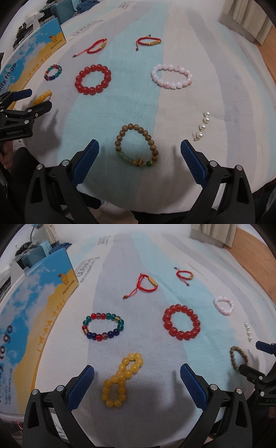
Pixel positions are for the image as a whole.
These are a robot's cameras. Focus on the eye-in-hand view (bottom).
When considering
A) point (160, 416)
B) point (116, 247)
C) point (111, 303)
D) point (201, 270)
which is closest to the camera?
point (160, 416)

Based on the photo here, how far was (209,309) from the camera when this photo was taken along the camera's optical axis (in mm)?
191

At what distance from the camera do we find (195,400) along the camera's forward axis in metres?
0.068

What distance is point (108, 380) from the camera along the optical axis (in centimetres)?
12.2

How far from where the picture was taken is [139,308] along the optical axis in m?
0.185

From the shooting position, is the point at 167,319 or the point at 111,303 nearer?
the point at 167,319

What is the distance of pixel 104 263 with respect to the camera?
1.017 feet

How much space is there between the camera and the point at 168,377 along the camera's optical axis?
13.2cm

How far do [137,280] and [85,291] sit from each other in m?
0.127

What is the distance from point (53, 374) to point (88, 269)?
0.353 m

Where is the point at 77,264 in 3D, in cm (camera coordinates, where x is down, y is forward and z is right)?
(-34.6, 35.6, -28.5)

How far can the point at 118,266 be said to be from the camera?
0.288m

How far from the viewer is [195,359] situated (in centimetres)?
14.4

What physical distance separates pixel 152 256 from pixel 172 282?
23.5 cm

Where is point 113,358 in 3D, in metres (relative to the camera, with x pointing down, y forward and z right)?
(0.029, 0.143, -0.033)

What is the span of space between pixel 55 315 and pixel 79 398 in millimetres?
187

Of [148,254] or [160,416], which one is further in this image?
[148,254]

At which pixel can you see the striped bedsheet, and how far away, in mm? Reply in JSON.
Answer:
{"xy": [155, 344], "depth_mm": 154}
